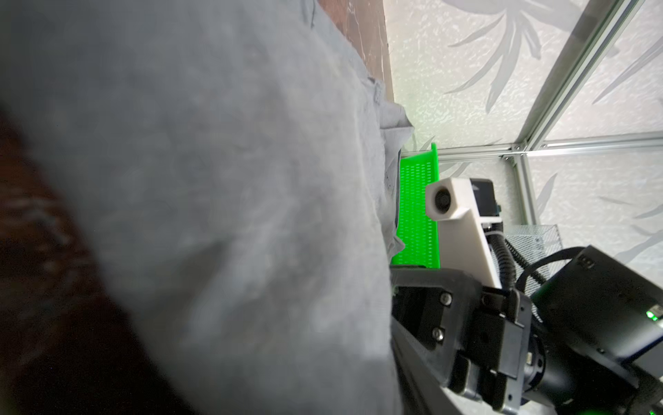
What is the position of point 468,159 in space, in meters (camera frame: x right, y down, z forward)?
(0.462, -0.146, 0.780)

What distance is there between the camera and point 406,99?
645 mm

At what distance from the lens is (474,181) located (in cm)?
19.2

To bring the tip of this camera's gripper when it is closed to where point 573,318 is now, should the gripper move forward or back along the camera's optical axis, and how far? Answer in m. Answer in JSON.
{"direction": "forward", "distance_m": 0.070}

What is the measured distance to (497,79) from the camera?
559 mm

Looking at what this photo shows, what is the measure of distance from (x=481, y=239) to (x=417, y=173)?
1.328 feet

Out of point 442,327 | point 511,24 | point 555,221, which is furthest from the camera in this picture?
point 555,221

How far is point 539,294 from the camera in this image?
0.616 feet

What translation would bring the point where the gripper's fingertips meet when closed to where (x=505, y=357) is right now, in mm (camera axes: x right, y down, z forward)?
(100, 29, 38)

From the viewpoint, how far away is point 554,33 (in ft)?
1.51

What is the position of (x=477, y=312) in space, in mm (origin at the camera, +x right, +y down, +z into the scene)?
(96, 64, 151)

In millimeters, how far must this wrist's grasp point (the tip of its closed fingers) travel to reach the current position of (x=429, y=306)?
93

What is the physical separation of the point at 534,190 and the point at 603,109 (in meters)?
0.23

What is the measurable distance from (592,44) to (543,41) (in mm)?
79

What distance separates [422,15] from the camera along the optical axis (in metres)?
0.46

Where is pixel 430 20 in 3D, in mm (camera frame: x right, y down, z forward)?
(200, -348, 465)

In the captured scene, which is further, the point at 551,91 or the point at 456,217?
the point at 551,91

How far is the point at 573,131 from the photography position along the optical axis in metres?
0.66

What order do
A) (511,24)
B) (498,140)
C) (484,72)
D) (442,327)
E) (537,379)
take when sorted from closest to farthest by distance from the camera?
(442,327), (537,379), (511,24), (484,72), (498,140)

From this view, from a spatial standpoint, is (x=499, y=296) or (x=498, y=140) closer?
(x=499, y=296)

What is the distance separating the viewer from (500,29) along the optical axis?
0.47 meters

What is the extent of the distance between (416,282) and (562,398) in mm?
146

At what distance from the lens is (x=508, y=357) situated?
13.2cm

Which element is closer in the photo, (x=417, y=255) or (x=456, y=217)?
(x=456, y=217)

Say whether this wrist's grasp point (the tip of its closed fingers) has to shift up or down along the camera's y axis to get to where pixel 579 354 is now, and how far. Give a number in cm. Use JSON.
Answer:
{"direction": "down", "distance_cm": 5.4}

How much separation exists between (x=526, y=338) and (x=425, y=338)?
0.185 feet

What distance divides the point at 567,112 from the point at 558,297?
691 millimetres
